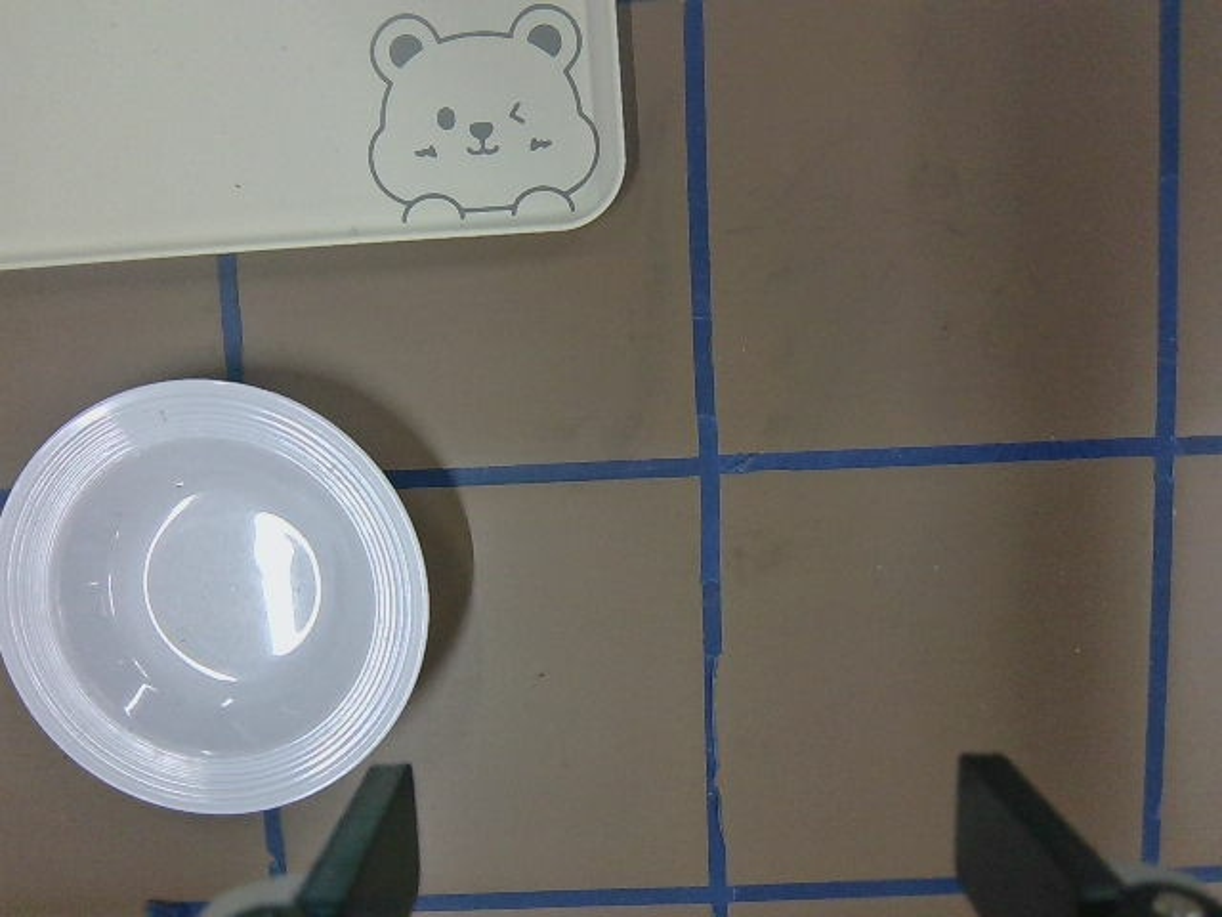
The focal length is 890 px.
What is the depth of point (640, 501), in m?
0.468
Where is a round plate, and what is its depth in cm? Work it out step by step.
Position in the image: (390, 631)
Opposite edges: (214, 381), (214, 814)
Size in the image = 814 - 381 = 433 px
True size ≈ 22.6 cm
Distance from the camera = focal length · true size / size in the image = 890 · 22.6 / 433 = 46.5 cm
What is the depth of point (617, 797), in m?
0.488
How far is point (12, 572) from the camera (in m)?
0.445
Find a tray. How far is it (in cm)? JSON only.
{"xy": [230, 113], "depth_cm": 44.4}
